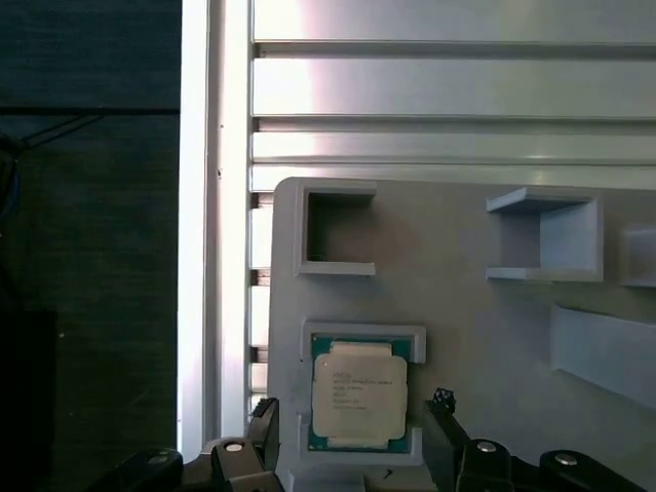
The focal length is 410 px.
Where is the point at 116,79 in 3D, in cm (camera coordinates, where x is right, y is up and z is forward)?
(-56.5, 44.4, 107.9)

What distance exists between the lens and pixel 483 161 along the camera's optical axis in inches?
8.38

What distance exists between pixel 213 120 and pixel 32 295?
1109mm

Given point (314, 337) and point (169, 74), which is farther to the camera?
point (169, 74)

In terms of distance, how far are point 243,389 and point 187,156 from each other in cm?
12.5

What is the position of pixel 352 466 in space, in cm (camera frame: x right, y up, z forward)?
(1.2, -10.9, 19.9)

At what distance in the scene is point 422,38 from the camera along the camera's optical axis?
0.705 feet

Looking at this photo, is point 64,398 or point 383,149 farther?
point 64,398

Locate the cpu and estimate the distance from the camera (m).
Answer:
(358, 398), 0.185 m

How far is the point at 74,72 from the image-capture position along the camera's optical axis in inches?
42.63

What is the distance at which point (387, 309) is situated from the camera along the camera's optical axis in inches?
7.99

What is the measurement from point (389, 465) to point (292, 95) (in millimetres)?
196

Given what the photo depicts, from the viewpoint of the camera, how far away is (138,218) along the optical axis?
1.056 m

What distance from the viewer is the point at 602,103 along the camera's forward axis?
213 millimetres

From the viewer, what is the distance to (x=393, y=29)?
0.215 m

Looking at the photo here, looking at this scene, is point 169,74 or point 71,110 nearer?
point 71,110

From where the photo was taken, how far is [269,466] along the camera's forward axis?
0.406 feet

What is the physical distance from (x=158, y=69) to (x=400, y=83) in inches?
41.86
